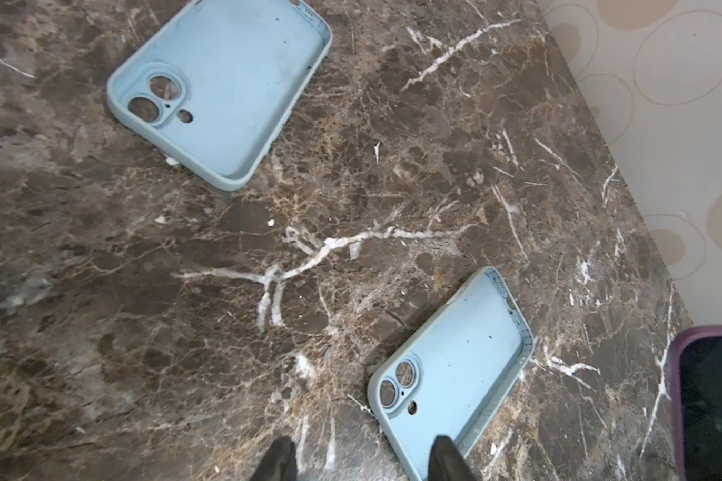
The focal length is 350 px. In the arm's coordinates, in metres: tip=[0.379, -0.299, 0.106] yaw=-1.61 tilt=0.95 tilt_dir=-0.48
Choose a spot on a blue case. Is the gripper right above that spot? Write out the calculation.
Blue case: pixel (241, 48)
Going straight down, the gripper lands at: (256, 433)
Error right in the image ≈ -0.031 m
Error up in the image ≈ 0.205 m
Image right, in the arm's axes = (cos(yaw), sin(yaw)) = (cos(-1.61), sin(-1.61)) = (-0.039, -0.999)
Image up, in the arm's axes = (-sin(yaw), cos(yaw)) = (0.999, -0.039)
Move = error right · image right + error up · image up = -0.031 · (-0.039, -0.999) + 0.205 · (0.999, -0.039) = (0.206, 0.023) m
Goal = tip + move = (0.379, -0.299) + (0.206, 0.023) = (0.585, -0.276) m
Length of the move = √(0.206² + 0.023²) = 0.207 m
Lined up (within 0.02 m)? 0.207 ≥ 0.02, so no
